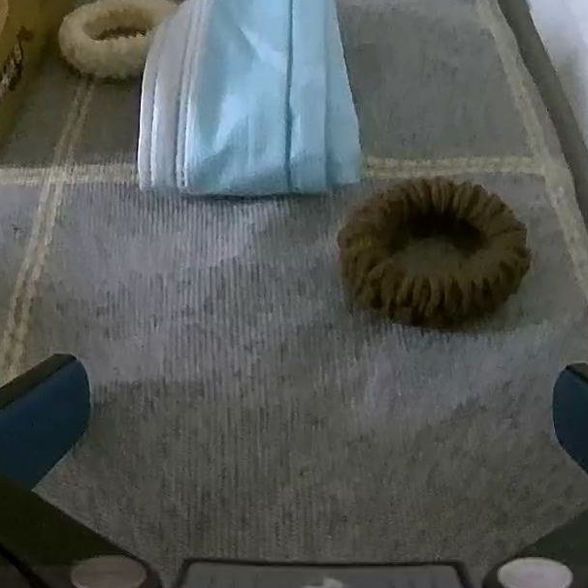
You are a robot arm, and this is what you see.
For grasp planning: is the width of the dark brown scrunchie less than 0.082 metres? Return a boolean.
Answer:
true
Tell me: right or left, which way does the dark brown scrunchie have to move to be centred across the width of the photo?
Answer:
left
